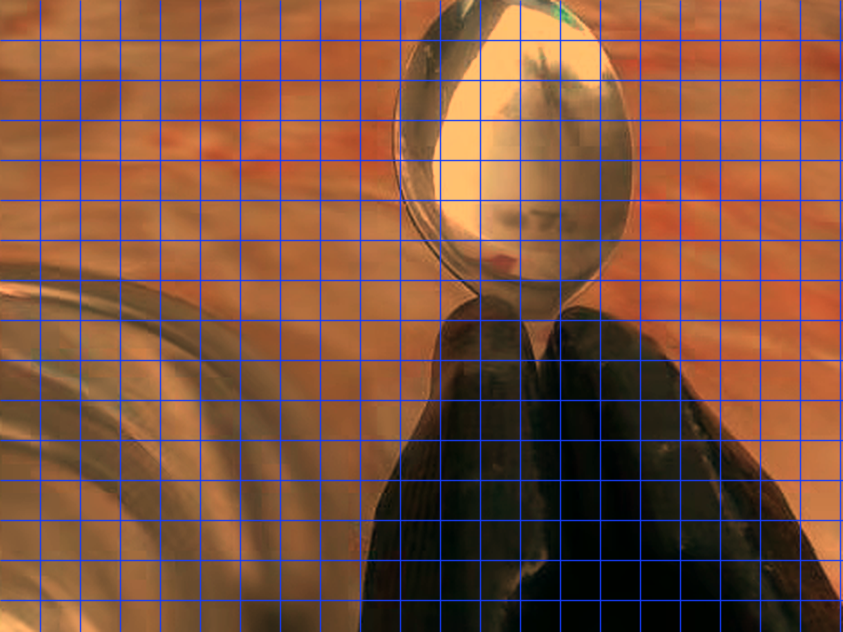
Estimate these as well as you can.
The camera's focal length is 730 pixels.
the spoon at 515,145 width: 5 centimeters.
